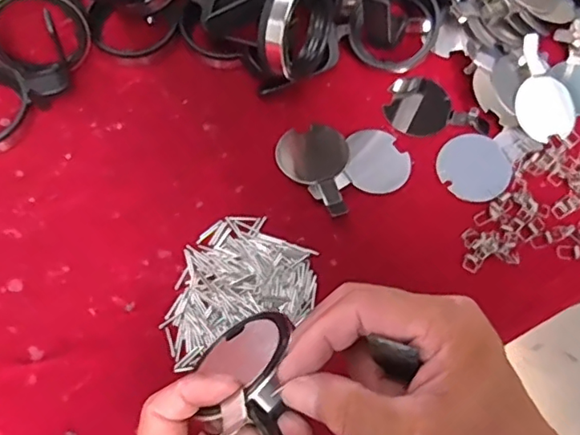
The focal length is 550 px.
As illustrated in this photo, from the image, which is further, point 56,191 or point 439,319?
point 56,191

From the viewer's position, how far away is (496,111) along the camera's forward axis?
43.4 cm

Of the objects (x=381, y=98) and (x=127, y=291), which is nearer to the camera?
(x=127, y=291)

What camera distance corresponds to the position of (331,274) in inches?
15.59

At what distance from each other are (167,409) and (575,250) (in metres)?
0.313

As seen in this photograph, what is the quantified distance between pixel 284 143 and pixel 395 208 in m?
0.098

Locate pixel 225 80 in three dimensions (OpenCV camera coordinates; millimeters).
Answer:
(-52, -110, 448)

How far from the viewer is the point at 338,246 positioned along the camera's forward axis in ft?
1.322

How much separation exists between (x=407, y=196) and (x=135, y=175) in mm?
205

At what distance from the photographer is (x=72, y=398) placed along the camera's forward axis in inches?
14.16

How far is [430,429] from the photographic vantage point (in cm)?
21.9

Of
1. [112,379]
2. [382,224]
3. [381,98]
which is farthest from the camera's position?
[381,98]

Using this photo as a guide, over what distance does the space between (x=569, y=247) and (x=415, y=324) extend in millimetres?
238

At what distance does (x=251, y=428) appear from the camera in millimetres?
250

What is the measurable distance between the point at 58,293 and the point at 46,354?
4.1 cm

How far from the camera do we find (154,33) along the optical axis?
18.54 inches

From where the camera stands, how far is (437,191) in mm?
422

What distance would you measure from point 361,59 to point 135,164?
0.198 meters

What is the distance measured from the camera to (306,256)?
15.69 inches

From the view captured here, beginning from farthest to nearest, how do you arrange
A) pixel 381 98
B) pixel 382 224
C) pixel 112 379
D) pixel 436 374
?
pixel 381 98
pixel 382 224
pixel 112 379
pixel 436 374

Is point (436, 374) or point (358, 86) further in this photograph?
point (358, 86)

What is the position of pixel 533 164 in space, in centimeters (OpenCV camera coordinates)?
(19.0, -4.1, 42.8)

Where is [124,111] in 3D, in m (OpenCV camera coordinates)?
(-0.129, -0.083, 0.435)
